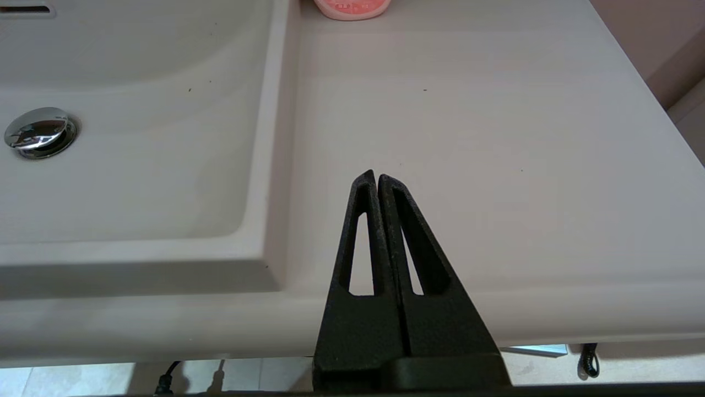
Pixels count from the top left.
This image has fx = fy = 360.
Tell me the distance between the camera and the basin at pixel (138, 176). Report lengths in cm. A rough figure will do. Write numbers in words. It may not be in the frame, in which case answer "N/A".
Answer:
thirty-five centimetres
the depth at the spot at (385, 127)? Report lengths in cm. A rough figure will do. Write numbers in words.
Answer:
thirty-three centimetres
